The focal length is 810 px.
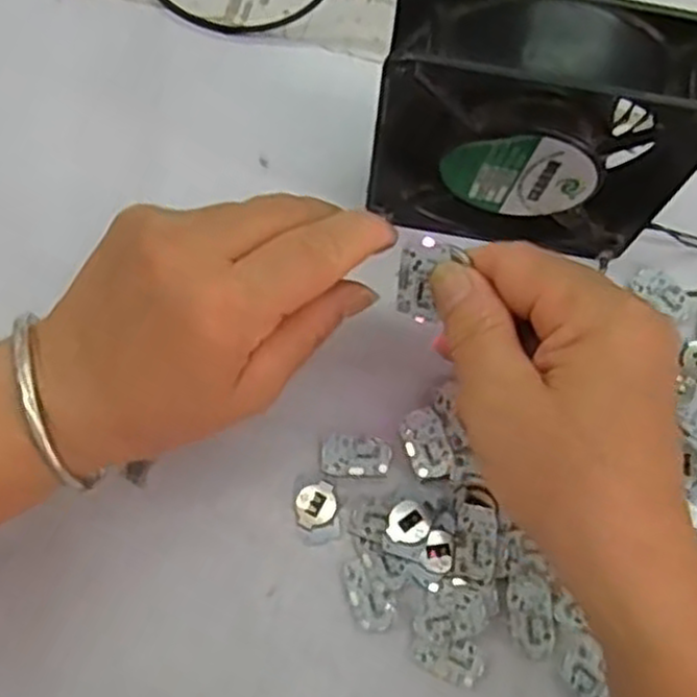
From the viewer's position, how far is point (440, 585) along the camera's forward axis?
329 millimetres

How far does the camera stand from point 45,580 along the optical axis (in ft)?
1.082

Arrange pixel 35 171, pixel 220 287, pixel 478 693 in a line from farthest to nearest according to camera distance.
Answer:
pixel 35 171 > pixel 478 693 > pixel 220 287

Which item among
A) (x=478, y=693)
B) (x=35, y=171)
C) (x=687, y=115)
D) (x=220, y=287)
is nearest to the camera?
(x=220, y=287)

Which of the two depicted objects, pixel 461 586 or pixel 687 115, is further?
pixel 461 586

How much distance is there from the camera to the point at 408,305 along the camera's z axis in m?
0.287

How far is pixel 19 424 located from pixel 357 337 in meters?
0.145

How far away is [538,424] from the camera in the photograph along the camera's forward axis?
23.4cm

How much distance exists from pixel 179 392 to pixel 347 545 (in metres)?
0.124

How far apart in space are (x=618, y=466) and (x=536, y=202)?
0.149 m

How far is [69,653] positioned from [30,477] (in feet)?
0.340

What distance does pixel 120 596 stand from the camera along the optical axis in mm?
330

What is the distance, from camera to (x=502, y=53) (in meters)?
0.298

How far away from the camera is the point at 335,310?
0.276m

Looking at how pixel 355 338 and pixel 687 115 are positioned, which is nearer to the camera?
pixel 687 115

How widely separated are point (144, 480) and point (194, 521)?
0.092ft

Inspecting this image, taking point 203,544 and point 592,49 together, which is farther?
point 203,544

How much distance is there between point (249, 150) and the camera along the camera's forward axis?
39.3cm

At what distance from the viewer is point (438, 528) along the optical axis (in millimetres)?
335

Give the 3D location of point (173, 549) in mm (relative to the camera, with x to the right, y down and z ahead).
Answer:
(-74, 85, 336)

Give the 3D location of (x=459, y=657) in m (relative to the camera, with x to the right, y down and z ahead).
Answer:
(0.045, 0.126, 0.321)

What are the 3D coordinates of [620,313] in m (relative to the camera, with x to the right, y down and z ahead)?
(0.080, -0.010, 0.238)

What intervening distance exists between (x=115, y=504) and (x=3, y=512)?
0.250 ft
